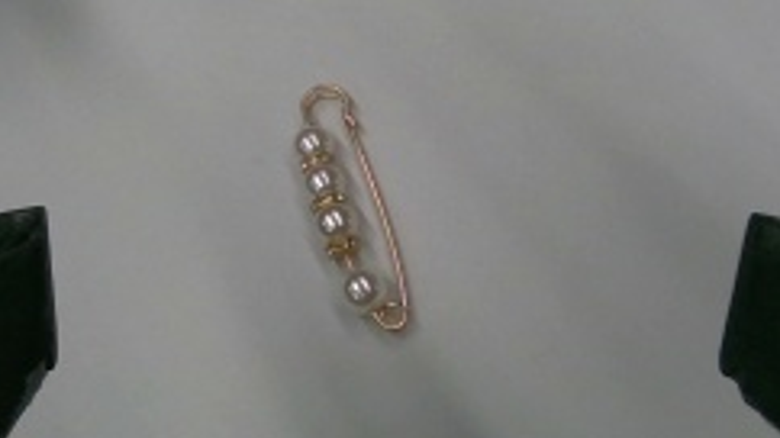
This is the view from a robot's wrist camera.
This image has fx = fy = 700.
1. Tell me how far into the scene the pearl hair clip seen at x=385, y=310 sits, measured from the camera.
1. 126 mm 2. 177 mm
2
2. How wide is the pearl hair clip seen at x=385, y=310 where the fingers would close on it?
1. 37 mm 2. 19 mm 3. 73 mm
2
